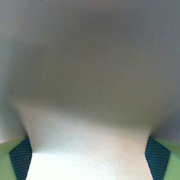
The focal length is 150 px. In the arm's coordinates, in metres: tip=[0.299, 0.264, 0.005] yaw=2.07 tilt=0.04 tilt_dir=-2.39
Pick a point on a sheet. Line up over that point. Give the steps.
Sheet: pixel (86, 91)
Going straight down, the gripper lands at: (88, 145)
Offset right in the image: about -0.001 m
Offset up in the image: about 0.037 m
Image right, in the arm's axes = (cos(yaw), sin(yaw)) = (cos(2.07), sin(2.07)) = (-0.479, 0.878)
Image up, in the arm's axes = (-sin(yaw), cos(yaw)) = (-0.878, -0.479)
Move = offset right * image right + offset up * image up = -0.001 * (-0.479, 0.878) + 0.037 * (-0.878, -0.479) = (-0.032, -0.019) m
Target = tip + move = (0.299, 0.264) + (-0.032, -0.019) = (0.267, 0.245) m
Distance to move = sqrt((-0.032)^2 + (-0.019)^2) = 0.037 m
Already lined up (within 0.02 m)? 0.037 >= 0.02, so no
